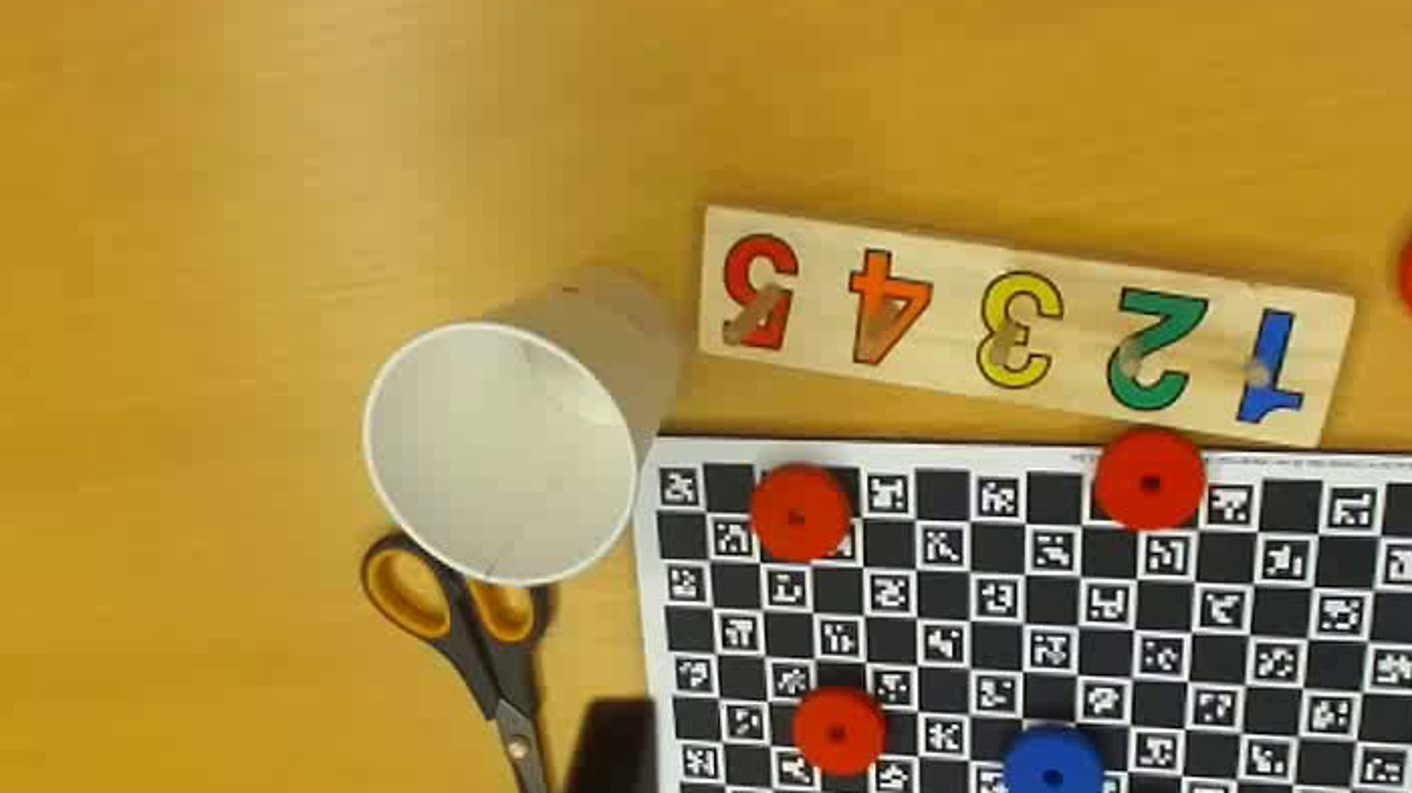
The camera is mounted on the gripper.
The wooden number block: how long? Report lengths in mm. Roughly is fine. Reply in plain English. About 216 mm, I think.
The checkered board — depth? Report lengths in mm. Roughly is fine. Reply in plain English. Estimated at 553 mm.
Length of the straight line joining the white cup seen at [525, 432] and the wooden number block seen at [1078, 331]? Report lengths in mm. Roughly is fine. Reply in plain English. Somewhere around 195 mm.
